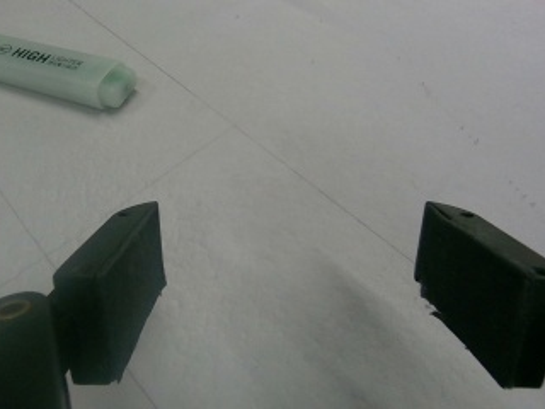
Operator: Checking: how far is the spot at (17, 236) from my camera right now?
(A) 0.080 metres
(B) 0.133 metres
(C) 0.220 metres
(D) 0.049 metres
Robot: B
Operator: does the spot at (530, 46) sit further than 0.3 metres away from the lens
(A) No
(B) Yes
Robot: A
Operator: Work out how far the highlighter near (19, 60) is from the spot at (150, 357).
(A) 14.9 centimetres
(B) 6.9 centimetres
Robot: A
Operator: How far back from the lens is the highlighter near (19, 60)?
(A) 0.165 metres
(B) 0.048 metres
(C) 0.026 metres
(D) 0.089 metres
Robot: A
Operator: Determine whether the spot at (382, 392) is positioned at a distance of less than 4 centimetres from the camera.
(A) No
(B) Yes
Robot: A
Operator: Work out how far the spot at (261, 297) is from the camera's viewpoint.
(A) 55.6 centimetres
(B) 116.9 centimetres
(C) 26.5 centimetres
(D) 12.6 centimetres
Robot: D
